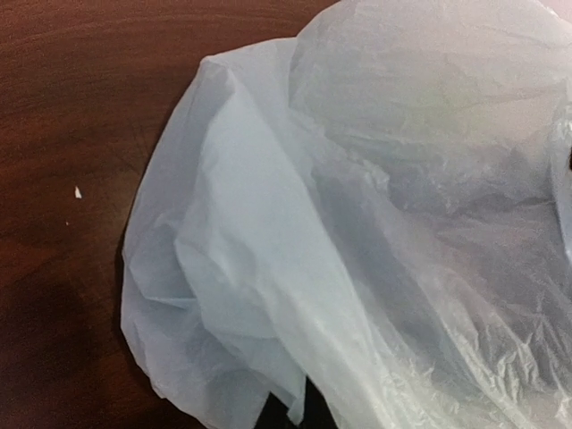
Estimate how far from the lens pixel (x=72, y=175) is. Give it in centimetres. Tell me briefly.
About 9.2 cm from the camera.
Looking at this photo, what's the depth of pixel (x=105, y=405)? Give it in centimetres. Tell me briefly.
Close to 8.3 cm.
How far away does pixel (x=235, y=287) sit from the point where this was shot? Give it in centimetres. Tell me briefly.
Depth: 11.0 cm.
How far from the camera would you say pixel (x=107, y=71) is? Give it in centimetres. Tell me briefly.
Roughly 10.4 cm from the viewpoint.
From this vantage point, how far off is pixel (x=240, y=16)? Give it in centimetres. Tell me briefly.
15.1 cm.
